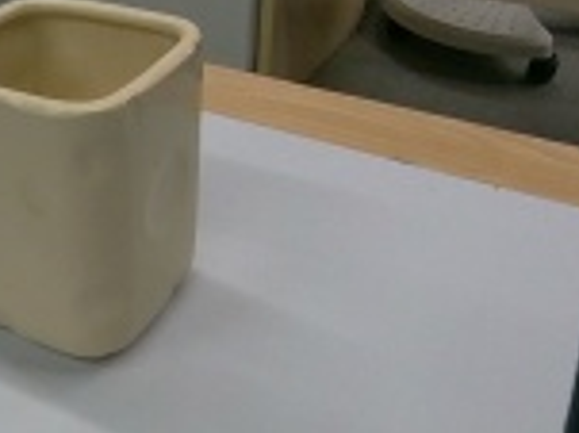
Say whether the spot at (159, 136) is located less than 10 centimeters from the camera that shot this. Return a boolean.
False

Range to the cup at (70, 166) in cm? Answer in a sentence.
The distance from the camera to the cup at (70, 166) comes out to 24.6 centimeters.

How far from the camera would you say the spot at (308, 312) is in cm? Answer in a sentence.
The z-distance from the camera to the spot at (308, 312) is 33.8 centimeters.

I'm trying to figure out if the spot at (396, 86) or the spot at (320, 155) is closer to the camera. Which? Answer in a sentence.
In this photo, of the spot at (396, 86) and the spot at (320, 155), the one closer to the camera is the spot at (320, 155).

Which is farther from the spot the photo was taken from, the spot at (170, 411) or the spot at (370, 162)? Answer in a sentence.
Of the spot at (170, 411) and the spot at (370, 162), the more distant from the viewpoint is the spot at (370, 162).

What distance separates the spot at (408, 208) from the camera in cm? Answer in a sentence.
Along the camera's viewing axis, the spot at (408, 208) is 40.6 centimeters out.

